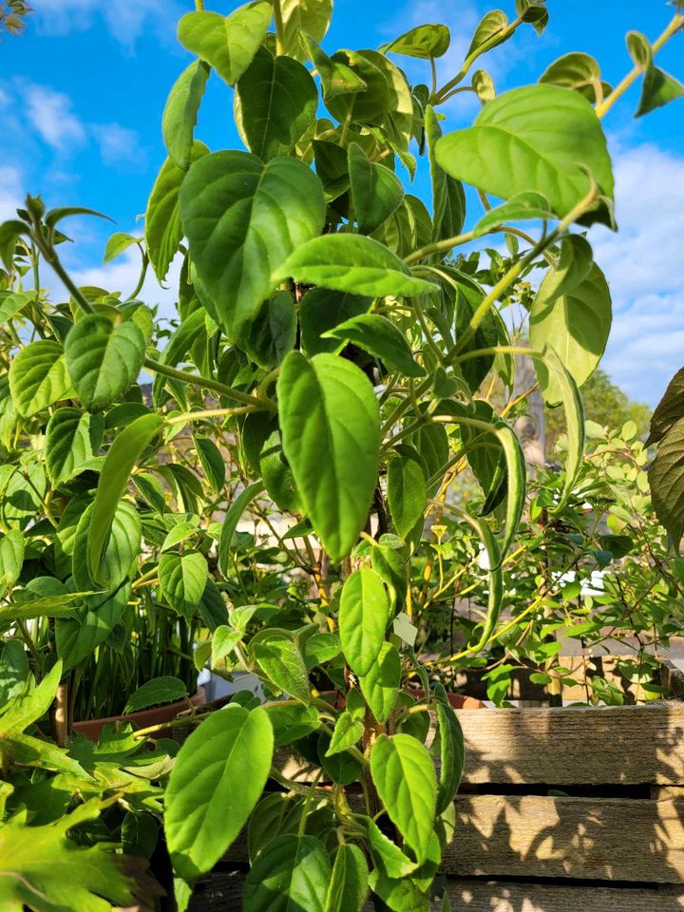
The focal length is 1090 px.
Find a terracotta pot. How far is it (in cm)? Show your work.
Position in the image: (142, 717)
Edges: (74, 731), (205, 702)
Size in the image = sqrt((205 - 74)^2 + (731 - 702)^2) = 134 px
Physical size: about 20.0 cm
Distance from the camera = focal length * physical size / size in the image = 1090 * 20.0 / 134 = 162.7 cm
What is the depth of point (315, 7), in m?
1.139
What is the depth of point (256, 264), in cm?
95.0
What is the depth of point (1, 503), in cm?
136.5
